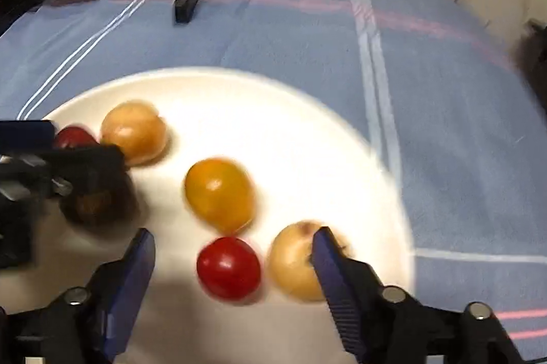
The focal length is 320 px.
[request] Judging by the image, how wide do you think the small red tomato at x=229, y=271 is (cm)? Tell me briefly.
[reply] Width-wise, the small red tomato at x=229, y=271 comes in at 2.8 cm.
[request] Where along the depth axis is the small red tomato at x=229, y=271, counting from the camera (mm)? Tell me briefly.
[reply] The camera sees the small red tomato at x=229, y=271 at a depth of 136 mm.
